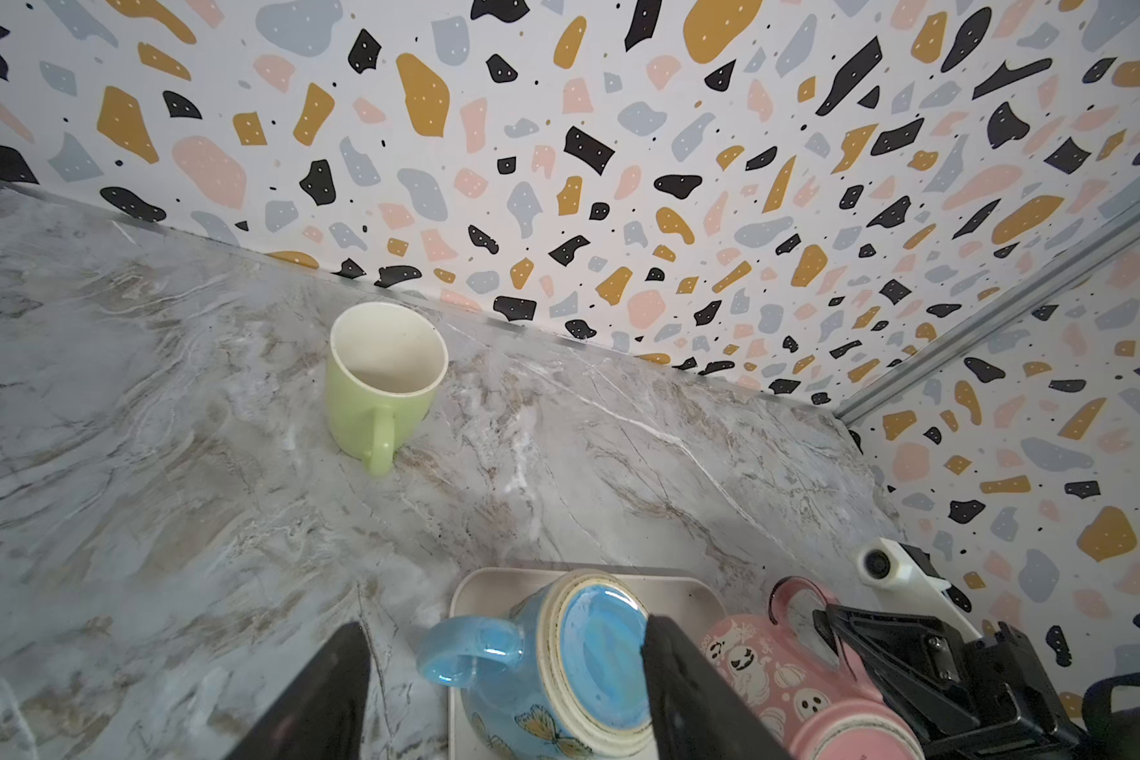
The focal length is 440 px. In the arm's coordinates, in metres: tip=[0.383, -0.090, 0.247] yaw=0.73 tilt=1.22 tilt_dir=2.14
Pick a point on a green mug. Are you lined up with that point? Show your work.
Green mug: pixel (367, 399)
Spot straight below the gripper: (348, 757)
Offset right in the image ≈ -0.038 m (measured in the arm's xy plane; from this camera angle, the point appears right of the landing spot)
Offset up in the image ≈ 0.167 m
Image right, in the arm's axes = (cos(yaw), sin(yaw)) = (cos(0.73), sin(0.73)) = (0.745, 0.667)
Image up, in the arm's axes = (-sin(yaw), cos(yaw)) = (-0.667, 0.745)
Move = offset right · image right + offset up · image up = -0.038 · (0.745, 0.667) + 0.167 · (-0.667, 0.745) = (-0.140, 0.099) m
Goal = tip + move = (0.383, -0.090) + (-0.140, 0.099) = (0.243, 0.009) m
Length of the move = √((-0.140)² + 0.099²) = 0.171 m
Lined up (within 0.02 m)? 0.171 ≥ 0.02, so no
